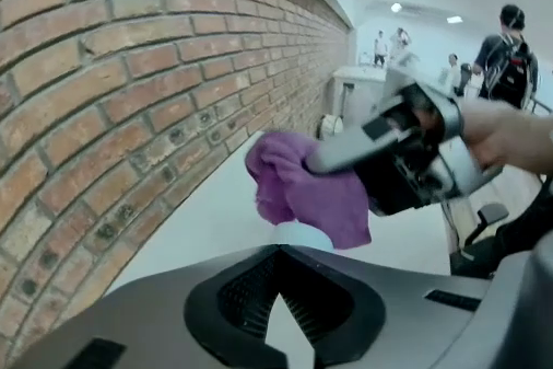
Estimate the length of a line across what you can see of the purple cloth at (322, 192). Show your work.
Actual size ≈ 12.7 cm
Endpoints: (246, 163), (367, 209)
Size in pixels = √((367 − 246)² + (209 − 163)²) = 129 px
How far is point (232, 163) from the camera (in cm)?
50.3
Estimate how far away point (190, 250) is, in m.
0.30
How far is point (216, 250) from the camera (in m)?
0.30
